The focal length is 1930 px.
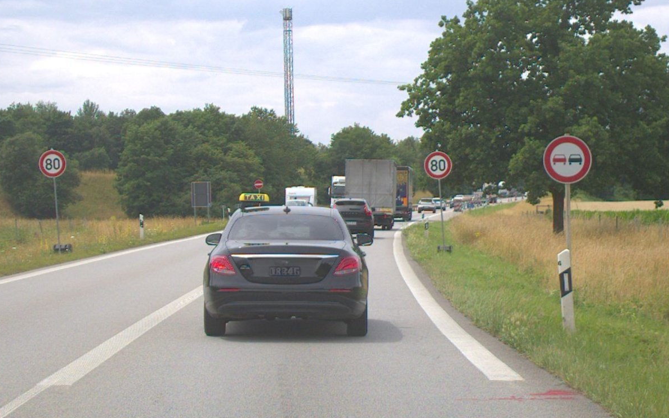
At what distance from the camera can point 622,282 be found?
35.0 meters

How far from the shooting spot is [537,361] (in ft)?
59.3

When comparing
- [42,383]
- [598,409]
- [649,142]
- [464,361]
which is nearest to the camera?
[598,409]

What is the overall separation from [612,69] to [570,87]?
5.88 feet

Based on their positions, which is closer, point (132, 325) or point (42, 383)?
point (42, 383)

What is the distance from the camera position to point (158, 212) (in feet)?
229

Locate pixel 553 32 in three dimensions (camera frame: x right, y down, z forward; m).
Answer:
(8.67, -6.96, 76.66)

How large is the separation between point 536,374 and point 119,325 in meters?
7.95

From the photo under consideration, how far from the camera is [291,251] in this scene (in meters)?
20.0

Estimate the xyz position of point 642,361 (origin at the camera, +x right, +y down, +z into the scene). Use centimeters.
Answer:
(261, 129, 1637)

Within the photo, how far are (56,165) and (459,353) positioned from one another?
34.9 m

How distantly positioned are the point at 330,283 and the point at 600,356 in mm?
3703

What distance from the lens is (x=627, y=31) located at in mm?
73300

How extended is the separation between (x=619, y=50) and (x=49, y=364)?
56306mm

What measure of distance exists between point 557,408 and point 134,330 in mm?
9077

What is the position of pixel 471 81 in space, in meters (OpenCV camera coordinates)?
(5.39, -4.95, 76.01)

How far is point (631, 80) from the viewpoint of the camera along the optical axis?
7576cm

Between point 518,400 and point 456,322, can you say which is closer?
point 518,400

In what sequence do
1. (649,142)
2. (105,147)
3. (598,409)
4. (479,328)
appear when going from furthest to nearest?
(649,142) > (105,147) > (479,328) > (598,409)

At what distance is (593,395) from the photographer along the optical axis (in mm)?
14853

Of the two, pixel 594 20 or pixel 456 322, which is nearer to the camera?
pixel 456 322

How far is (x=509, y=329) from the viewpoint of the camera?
22.2m

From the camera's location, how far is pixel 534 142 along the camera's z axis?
7324 cm
